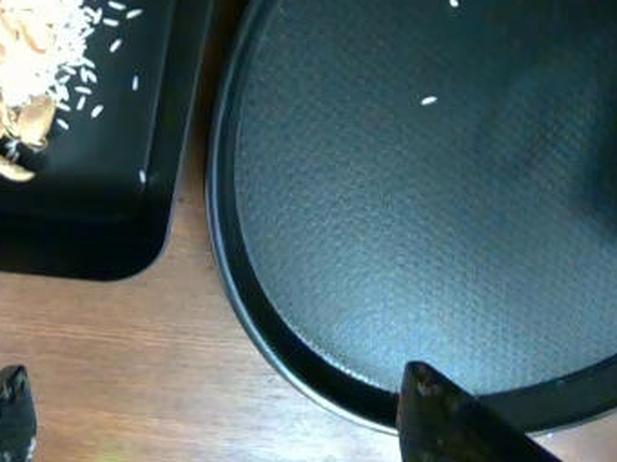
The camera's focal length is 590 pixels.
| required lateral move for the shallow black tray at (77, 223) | Left. |
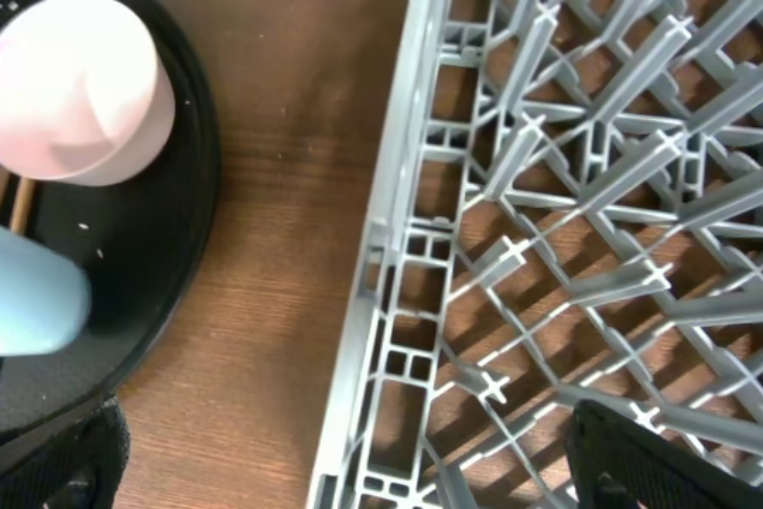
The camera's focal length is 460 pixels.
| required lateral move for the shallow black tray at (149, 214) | Left. |
